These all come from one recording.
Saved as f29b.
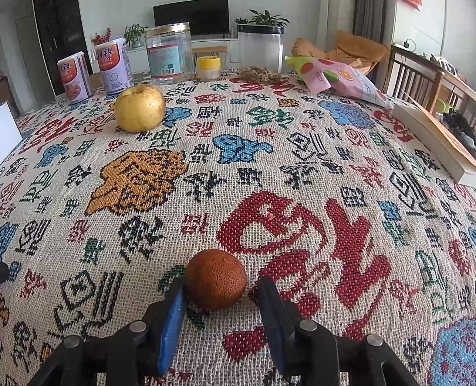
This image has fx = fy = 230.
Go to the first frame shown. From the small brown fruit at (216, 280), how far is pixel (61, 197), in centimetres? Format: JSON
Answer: {"estimate_cm": 17.9}
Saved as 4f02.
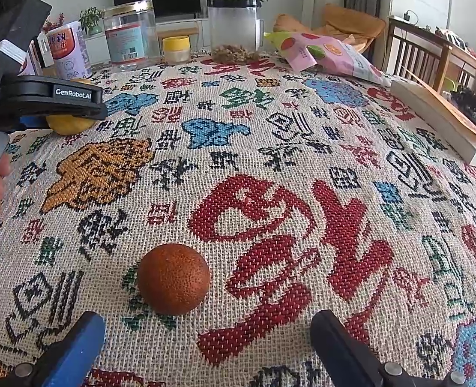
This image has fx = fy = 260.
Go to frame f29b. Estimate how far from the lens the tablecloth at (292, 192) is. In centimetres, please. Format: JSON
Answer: {"estimate_cm": 17.7}
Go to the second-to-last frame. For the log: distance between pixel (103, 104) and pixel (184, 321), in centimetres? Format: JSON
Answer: {"estimate_cm": 41.3}
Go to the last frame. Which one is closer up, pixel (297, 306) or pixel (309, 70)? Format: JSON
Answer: {"estimate": "pixel (297, 306)"}
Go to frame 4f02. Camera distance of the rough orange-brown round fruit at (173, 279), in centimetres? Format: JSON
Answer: {"estimate_cm": 10.1}
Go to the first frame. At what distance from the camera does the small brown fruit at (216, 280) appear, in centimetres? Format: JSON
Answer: {"estimate_cm": 10.0}
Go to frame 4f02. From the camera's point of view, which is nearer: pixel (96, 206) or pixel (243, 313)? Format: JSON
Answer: {"estimate": "pixel (243, 313)"}
